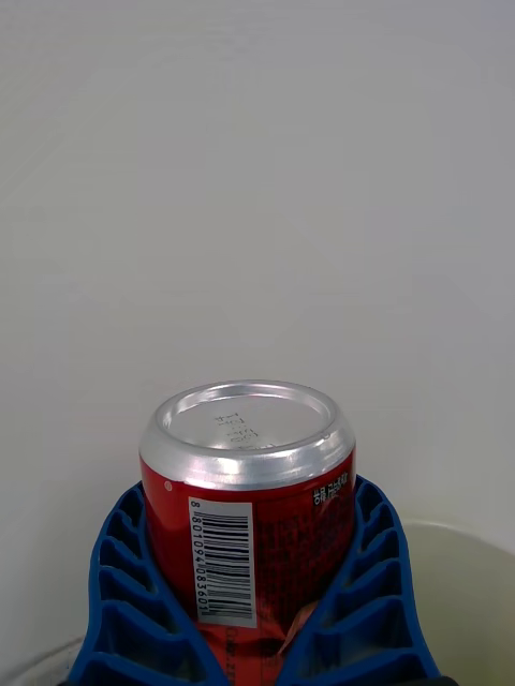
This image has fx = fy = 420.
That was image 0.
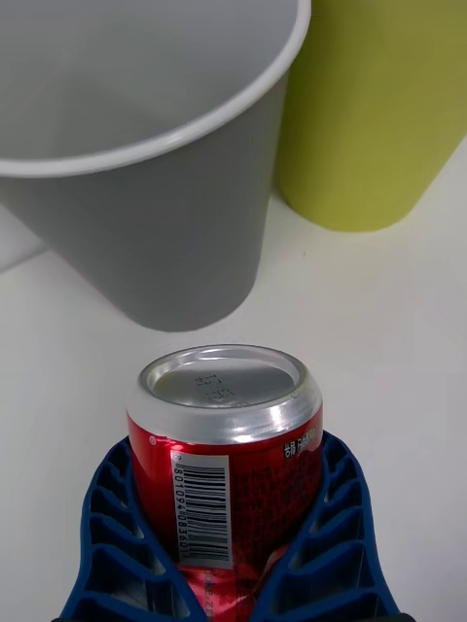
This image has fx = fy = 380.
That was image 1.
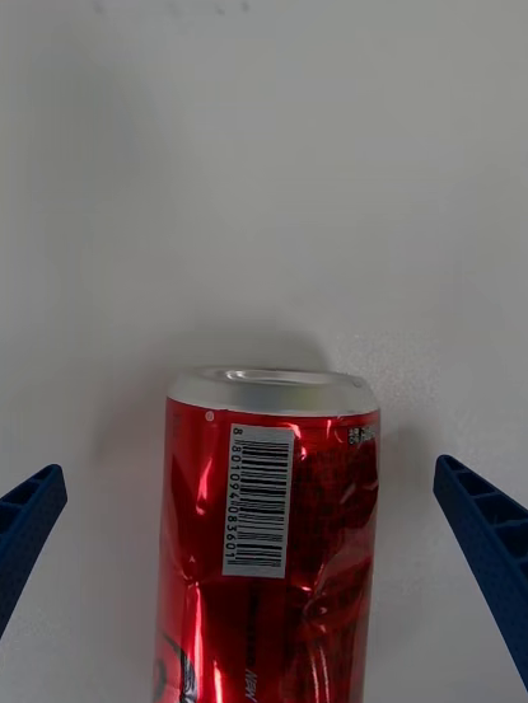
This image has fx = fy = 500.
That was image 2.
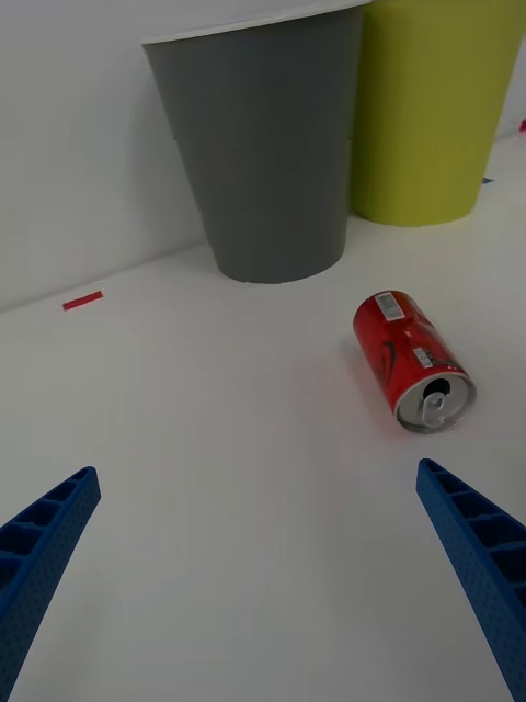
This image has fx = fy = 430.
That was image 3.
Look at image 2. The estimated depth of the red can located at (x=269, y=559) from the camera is 10.5 centimetres.
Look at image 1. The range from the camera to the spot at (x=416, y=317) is 35.5 centimetres.
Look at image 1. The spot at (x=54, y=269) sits 40.8 centimetres from the camera.
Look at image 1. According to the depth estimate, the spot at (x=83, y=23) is 25.7 centimetres from the camera.
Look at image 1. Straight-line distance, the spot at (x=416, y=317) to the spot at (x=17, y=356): 38.0 centimetres.
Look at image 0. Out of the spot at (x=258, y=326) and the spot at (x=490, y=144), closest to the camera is the spot at (x=258, y=326).
